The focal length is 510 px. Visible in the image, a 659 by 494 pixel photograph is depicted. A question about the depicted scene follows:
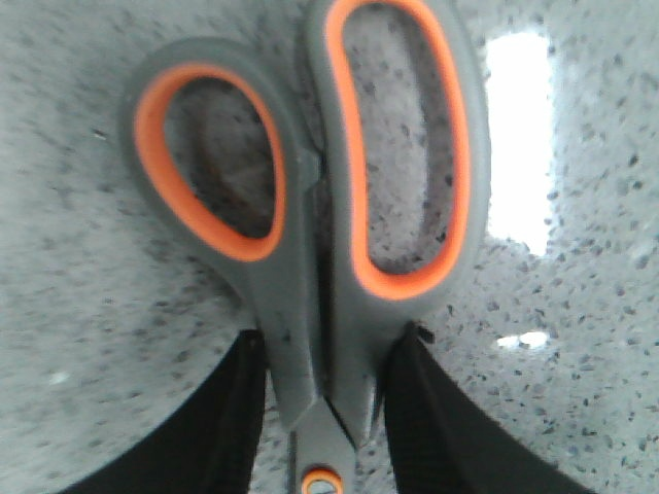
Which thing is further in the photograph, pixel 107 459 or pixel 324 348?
pixel 107 459

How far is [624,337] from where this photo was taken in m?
0.125

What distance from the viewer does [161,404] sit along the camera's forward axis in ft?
0.475

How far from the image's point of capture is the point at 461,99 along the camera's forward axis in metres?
0.108

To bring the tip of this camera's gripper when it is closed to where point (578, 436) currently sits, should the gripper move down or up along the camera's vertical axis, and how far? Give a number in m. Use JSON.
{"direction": "down", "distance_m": 0.021}

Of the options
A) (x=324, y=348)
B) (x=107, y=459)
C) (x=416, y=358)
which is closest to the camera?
(x=416, y=358)

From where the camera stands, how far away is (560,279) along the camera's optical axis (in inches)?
4.89

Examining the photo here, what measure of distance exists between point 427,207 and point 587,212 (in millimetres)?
37

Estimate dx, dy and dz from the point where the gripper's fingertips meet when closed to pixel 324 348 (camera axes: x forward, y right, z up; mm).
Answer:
(4, -1, 4)

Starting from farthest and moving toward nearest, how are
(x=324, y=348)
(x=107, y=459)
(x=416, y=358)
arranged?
(x=107, y=459)
(x=324, y=348)
(x=416, y=358)

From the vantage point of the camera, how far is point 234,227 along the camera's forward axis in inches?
5.11

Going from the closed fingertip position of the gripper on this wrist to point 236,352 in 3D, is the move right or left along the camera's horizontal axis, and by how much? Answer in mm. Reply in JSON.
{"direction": "left", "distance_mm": 18}

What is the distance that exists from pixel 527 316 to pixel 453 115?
0.054 meters

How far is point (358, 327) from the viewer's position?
115 mm

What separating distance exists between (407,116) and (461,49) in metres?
0.019

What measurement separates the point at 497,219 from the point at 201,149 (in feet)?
0.245

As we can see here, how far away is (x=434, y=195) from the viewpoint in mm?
124

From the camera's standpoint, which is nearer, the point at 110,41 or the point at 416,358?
the point at 416,358

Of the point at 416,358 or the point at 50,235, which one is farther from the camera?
the point at 50,235

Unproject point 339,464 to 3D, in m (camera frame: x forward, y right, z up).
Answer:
(0.128, 0.002, -0.059)

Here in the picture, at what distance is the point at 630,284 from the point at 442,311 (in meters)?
0.044

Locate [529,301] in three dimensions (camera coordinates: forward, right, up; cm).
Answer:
(12.6, 4.9, -1.8)

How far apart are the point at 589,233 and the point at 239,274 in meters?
0.083

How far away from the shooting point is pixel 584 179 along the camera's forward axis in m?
0.119

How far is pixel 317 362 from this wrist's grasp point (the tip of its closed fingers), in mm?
4

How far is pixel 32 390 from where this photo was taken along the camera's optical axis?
0.149 m

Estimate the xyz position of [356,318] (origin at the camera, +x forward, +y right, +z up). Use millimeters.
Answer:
(114, 6, -21)
